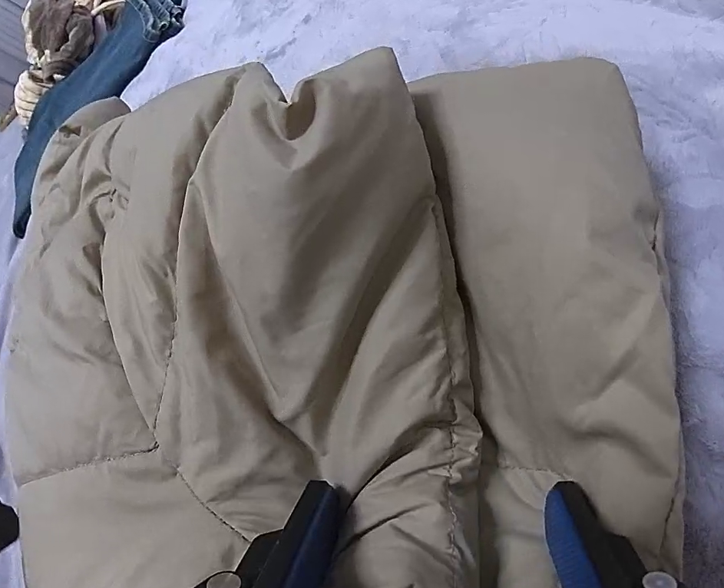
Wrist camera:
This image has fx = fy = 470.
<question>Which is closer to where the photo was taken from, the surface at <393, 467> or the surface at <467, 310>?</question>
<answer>the surface at <393, 467></answer>
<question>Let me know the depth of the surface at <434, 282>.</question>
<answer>12.2 centimeters</answer>
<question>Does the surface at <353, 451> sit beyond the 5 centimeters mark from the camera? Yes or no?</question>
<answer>yes</answer>
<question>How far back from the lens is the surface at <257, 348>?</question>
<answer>12.0 centimeters</answer>
